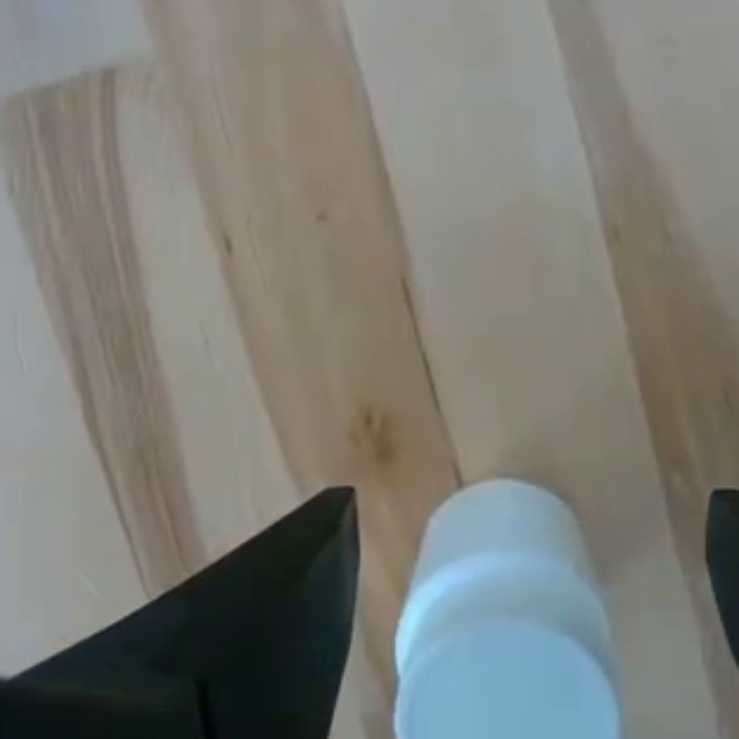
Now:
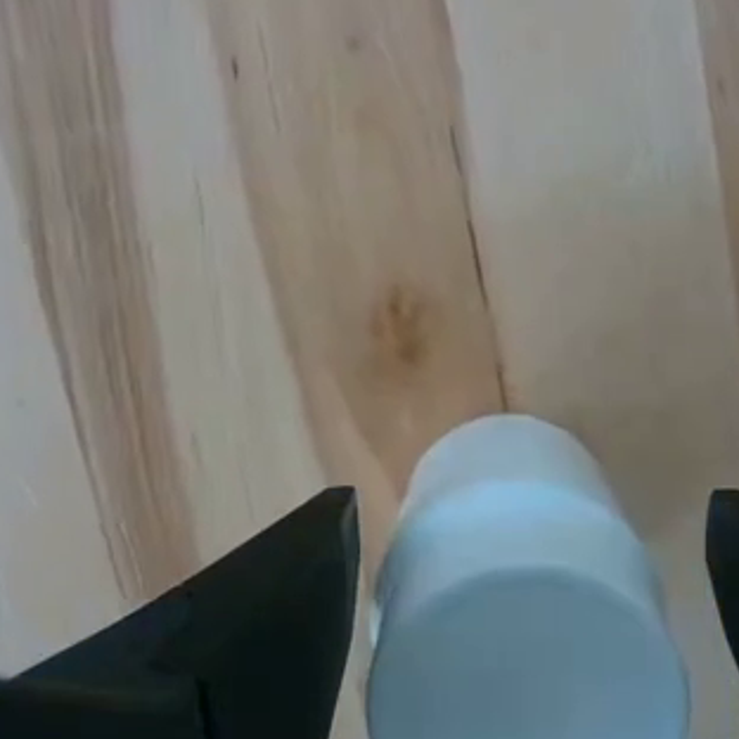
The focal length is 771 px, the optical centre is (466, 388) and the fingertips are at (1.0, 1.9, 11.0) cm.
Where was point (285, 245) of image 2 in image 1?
[277, 377]
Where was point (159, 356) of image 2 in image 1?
[185, 474]
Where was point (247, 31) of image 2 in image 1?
[236, 217]
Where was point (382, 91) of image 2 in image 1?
[346, 252]
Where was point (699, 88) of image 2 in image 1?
[599, 241]
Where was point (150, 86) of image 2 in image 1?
[162, 261]
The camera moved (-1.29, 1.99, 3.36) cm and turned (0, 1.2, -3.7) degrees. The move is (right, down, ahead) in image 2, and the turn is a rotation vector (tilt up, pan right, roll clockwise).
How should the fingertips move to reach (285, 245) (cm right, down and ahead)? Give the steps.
Same point in image 1: (277, 377)
Lens distortion: small
Corrected for the turn = (277, 377) rotated by (0, -1.2, 3.7) degrees = (261, 364)
Disparity in y = 364 − 245 = 119 px
Pixels from centre = 364 − 388 = -24 px
Depth = (focal length × move down − pixels from centre × move ahead) / disparity = (771 × 1.99 − (-24) × 3.36) / 119 = (1534.29 − (-80.64)) / 119 = 1614.93 / 119 = 13.6 cm
Right of the camera = (x − centre x) × depth / focal length = (285 − 466) × 13.6 / 771 = -3.2 cm
Down from the camera = (y − centre y) × depth / focal length = (245 − 388) × 13.6 / 771 = -2.5 cm
Offset = (right, down, depth) − fingertips = (-3.2, -2.5, 13.6) − (1.0, 1.9, 11.0) = (-4.2, -4.4, 2.6) cm
Would closing now pinch that exact spot? no
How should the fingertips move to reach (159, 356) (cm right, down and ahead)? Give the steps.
Same point in image 1: (185, 474)
Lens distortion: small
Corrected for the turn = (185, 474) rotated by (0, -1.2, 3.7) degrees = (162, 456)
Disparity in y = 456 − 356 = 100 px
Pixels from centre = 456 − 388 = 68 px
Depth = (focal length × move down − pixels from centre × move ahead) / disparity = (771 × 1.99 − 68 × 3.36) / 100 = (1534.29 − 228.48) / 100 = 1305.81 / 100 = 13.1 cm
Right of the camera = (x − centre x) × depth / focal length = (159 − 466) × 13.1 / 771 = -5.2 cm
Down from the camera = (y − centre y) × depth / focal length = (356 − 388) × 13.1 / 771 = -0.5 cm
Offset = (right, down, depth) − fingertips = (-5.2, -0.5, 13.1) − (1.0, 1.9, 11.0) = (-6.2, -2.4, 2.1) cm
Would closing now pinch that exact spot? no
